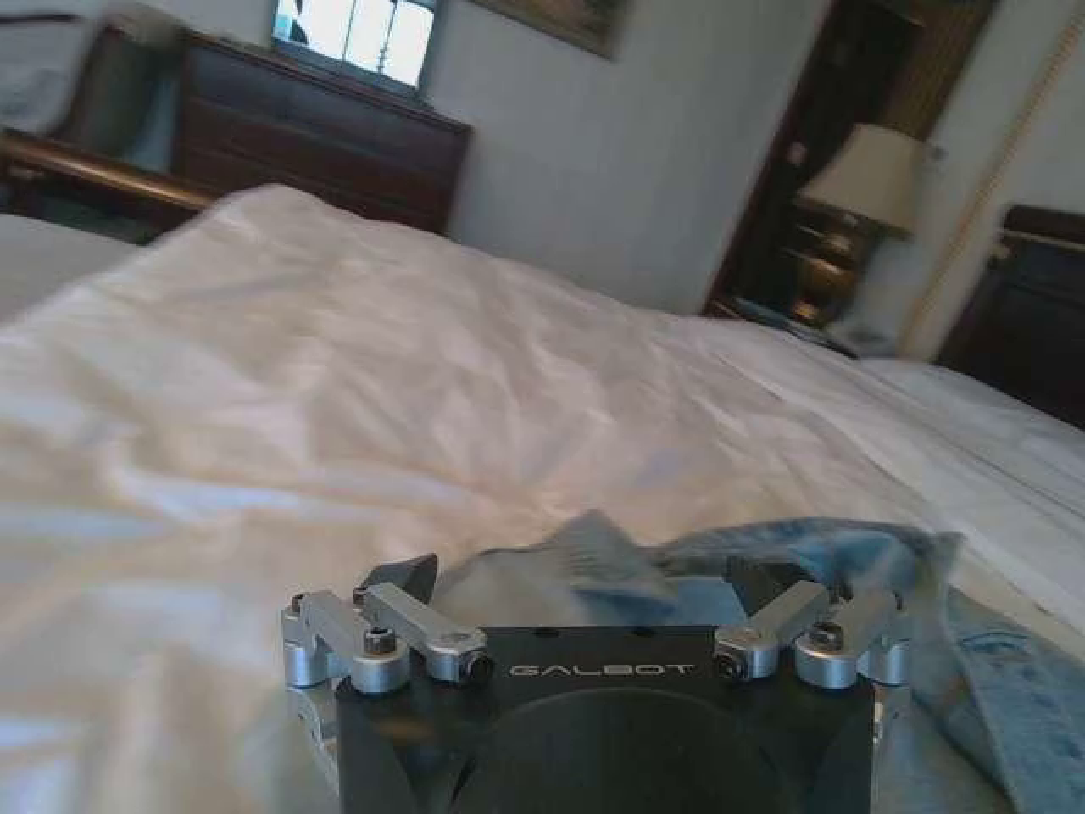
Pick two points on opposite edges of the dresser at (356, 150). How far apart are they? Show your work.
Actual size ≈ 110.7 cm
Opposite edges: (179, 105), (456, 176)
Size in the image = √((456 - 179)² + (176 - 105)²) = 286 px
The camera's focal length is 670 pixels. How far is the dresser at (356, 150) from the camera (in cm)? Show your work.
Distance from the camera = focal length · actual size / size in the image = 670 · 110.7 / 286 = 259.3 cm
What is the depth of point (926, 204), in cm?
245.6
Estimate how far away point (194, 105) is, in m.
2.606
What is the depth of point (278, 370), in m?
0.608
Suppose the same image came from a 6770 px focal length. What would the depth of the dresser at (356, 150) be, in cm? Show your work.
Distance from the camera = focal length · actual size / size in the image = 6770 · 110.7 / 286 = 2620.4 cm
